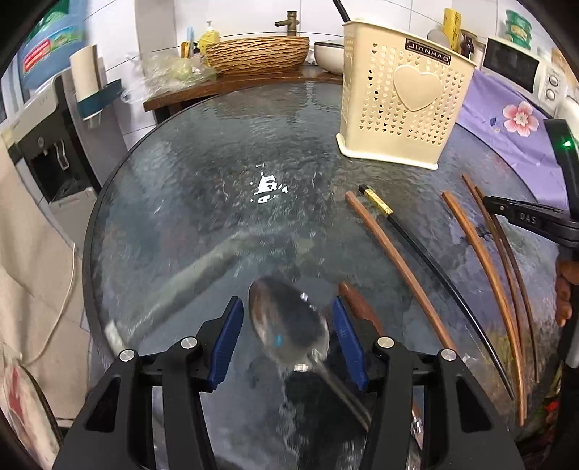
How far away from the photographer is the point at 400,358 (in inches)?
2.56

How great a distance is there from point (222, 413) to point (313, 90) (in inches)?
22.94

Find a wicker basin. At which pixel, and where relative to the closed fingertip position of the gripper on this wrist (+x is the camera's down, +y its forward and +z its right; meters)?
(257, 54), offset (-0.618, 0.367, -0.098)

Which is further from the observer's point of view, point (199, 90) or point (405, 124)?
point (199, 90)

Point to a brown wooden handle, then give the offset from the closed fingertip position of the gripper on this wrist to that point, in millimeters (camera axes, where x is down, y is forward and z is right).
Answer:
(358, 307), offset (4, -7, 41)

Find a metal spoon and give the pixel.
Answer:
(290, 322)

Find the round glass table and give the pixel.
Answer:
(217, 174)

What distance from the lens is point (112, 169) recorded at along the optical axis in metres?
0.590

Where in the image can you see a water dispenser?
[47,152]

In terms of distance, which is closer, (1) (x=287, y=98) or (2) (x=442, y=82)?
(2) (x=442, y=82)

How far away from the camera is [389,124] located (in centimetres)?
19.4

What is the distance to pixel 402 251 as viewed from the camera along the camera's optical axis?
0.506ft

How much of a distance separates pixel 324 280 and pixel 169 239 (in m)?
0.125

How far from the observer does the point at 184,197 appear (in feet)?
0.630

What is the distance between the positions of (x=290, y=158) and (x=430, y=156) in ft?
0.569

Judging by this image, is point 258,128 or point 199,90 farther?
point 199,90

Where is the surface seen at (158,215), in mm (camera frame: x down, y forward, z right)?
(-26, 179, -120)

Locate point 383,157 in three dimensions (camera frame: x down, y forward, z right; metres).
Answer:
(-0.100, 0.227, 0.110)

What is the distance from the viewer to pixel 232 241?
160 mm

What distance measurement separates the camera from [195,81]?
54.5 centimetres

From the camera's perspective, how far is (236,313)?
106mm

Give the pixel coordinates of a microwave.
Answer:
[514,65]

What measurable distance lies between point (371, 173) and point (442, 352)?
0.637ft
